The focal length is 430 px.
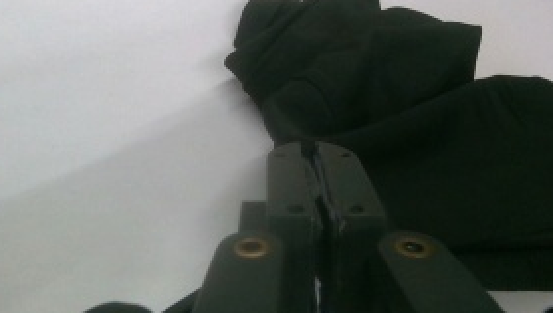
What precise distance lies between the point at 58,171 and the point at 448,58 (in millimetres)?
194

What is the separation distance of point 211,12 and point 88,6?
0.216 feet

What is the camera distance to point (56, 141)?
0.561 feet

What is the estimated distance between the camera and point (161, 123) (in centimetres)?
19.4

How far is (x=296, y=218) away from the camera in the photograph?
81 mm

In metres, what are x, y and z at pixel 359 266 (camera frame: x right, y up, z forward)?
(0.015, -0.020, 0.079)

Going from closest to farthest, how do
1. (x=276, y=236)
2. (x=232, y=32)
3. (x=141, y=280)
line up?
1. (x=276, y=236)
2. (x=141, y=280)
3. (x=232, y=32)

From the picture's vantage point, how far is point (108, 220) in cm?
16.2

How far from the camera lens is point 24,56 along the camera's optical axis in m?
0.186

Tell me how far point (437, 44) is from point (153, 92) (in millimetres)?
146

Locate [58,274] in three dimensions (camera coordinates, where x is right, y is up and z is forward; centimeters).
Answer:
(-7.5, -4.1, 14.6)

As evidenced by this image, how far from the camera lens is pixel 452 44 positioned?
0.740 ft

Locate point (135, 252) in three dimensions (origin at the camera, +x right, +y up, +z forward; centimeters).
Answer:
(-5.3, -3.6, 16.0)

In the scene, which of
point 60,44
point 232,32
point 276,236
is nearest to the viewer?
point 276,236

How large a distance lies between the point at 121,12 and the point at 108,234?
0.400 feet

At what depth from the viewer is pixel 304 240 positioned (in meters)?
0.081

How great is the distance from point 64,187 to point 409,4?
0.279m

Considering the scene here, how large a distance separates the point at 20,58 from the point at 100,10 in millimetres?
49

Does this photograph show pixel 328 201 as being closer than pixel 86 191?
Yes

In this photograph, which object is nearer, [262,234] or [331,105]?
[262,234]

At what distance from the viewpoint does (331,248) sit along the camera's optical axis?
8.2 centimetres

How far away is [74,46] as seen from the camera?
0.198 meters

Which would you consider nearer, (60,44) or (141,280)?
(141,280)
